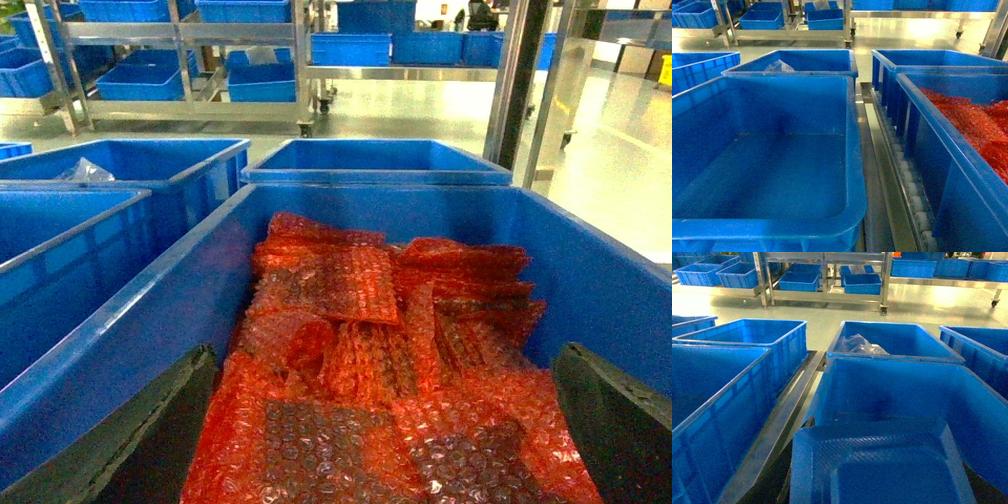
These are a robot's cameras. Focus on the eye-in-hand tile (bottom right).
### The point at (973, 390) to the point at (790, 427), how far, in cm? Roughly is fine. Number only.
42

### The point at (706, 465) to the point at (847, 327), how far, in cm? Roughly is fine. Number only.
77

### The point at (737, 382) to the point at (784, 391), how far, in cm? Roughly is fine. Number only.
28

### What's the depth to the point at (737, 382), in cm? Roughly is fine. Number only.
40

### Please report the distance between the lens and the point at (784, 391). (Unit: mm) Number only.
676

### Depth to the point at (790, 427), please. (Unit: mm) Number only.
531

